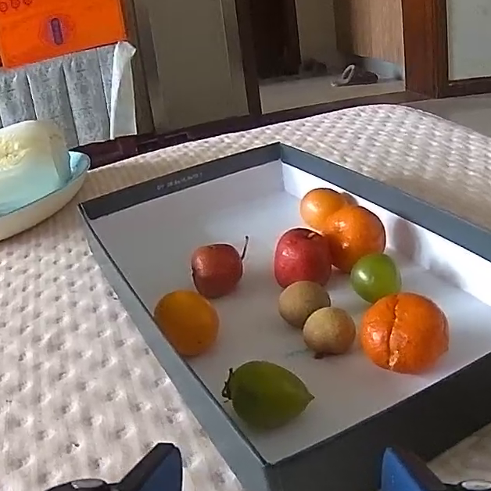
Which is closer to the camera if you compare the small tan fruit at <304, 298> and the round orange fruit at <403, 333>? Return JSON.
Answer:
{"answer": "round orange fruit"}
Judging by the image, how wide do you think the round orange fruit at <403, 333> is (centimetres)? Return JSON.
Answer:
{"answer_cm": 4.1}
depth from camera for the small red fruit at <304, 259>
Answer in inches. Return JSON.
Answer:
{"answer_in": 12.8}
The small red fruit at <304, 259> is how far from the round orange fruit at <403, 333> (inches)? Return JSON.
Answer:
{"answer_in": 3.6}
